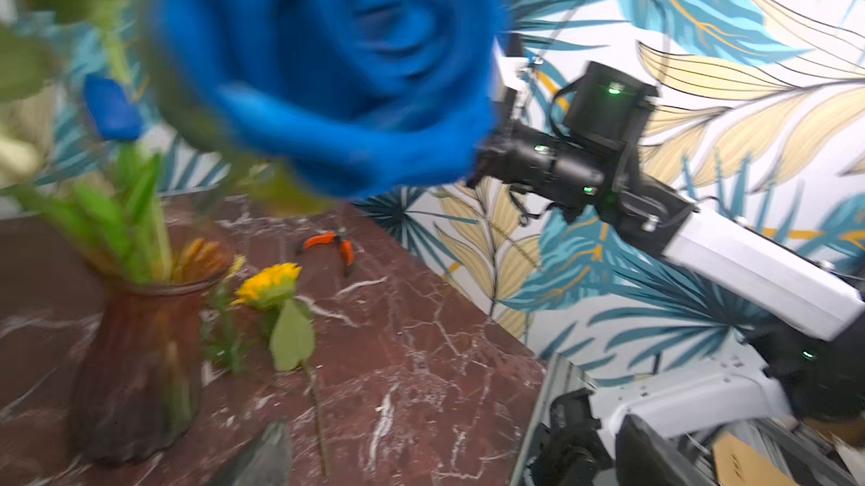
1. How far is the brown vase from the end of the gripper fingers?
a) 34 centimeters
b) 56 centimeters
a) 34 centimeters
